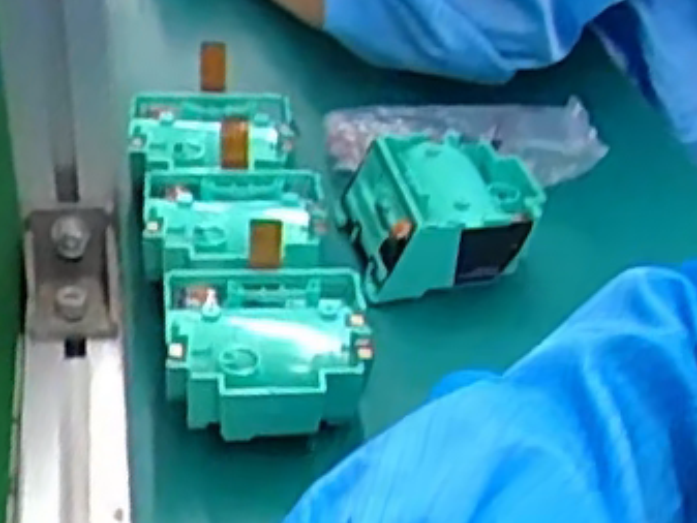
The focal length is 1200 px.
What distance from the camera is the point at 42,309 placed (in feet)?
1.589

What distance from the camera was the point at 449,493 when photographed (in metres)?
0.306

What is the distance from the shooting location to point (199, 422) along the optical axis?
428 mm

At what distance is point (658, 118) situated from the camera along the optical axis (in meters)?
0.734

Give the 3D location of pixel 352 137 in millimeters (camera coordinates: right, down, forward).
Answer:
(2, -61, 587)

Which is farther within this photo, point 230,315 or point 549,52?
point 549,52

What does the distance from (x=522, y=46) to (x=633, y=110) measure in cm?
14.1

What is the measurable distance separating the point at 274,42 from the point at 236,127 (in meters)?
0.205

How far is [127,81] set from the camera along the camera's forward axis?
2.488 feet

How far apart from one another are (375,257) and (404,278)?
0.017 m

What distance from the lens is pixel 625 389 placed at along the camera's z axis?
1.150 ft

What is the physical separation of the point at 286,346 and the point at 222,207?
0.086m

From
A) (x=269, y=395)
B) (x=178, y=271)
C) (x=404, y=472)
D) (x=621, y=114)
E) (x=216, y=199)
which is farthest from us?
(x=621, y=114)

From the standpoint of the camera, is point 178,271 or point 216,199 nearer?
point 178,271

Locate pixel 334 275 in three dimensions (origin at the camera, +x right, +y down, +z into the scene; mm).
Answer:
(-6, 6, 458)

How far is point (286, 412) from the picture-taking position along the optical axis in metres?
0.413

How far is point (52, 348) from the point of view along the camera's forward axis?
480mm

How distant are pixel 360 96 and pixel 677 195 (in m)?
0.226

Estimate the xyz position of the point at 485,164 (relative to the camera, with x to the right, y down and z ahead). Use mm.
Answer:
(62, -44, 544)

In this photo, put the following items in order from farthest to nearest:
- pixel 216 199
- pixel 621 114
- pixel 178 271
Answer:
1. pixel 621 114
2. pixel 216 199
3. pixel 178 271

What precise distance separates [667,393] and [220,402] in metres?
0.151

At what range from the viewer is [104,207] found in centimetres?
49.1

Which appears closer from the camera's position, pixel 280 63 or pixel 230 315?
pixel 230 315
